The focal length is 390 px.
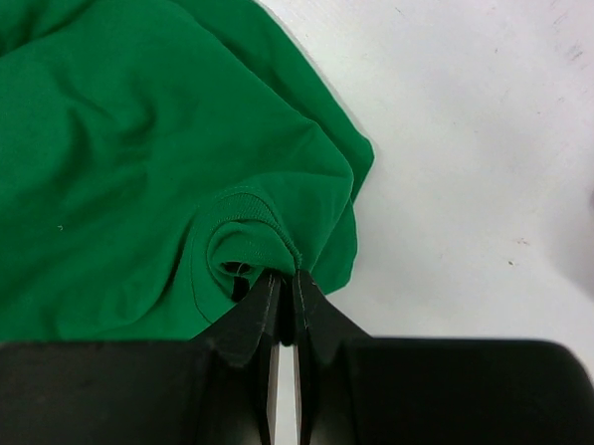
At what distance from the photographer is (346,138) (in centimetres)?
24.4

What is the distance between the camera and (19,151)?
8.12 inches

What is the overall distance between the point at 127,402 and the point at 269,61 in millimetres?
227

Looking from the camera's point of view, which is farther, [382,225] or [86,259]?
[382,225]

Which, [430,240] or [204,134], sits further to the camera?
[430,240]

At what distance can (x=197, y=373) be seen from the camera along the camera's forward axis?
0.129ft

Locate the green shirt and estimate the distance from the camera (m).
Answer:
(120,133), 0.216 m

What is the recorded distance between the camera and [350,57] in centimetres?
24.1

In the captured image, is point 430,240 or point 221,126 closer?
point 221,126

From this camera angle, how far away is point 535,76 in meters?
0.26

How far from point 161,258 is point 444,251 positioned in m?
0.19

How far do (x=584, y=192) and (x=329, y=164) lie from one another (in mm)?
187

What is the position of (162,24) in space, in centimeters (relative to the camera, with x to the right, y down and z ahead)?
(-7.3, -10.7, 20.8)

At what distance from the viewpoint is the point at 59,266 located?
213mm

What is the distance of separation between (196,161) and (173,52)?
6.0 cm

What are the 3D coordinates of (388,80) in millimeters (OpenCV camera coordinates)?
(57, -89, 246)

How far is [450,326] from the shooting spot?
287 millimetres

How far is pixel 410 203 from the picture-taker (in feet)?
0.87
